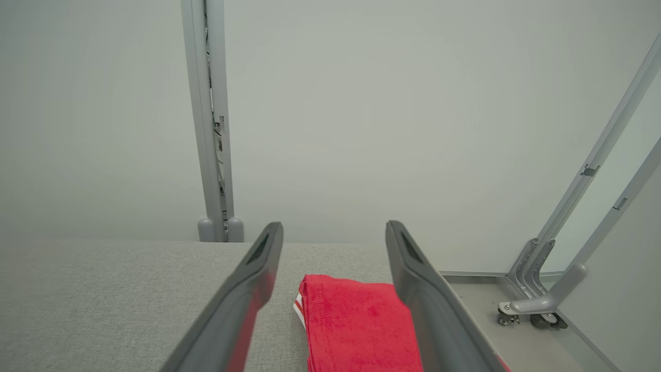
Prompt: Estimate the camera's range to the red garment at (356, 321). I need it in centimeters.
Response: 24.6

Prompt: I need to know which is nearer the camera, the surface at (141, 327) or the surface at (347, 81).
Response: surface at (141, 327)

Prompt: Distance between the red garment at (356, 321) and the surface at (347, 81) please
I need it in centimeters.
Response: 48.1

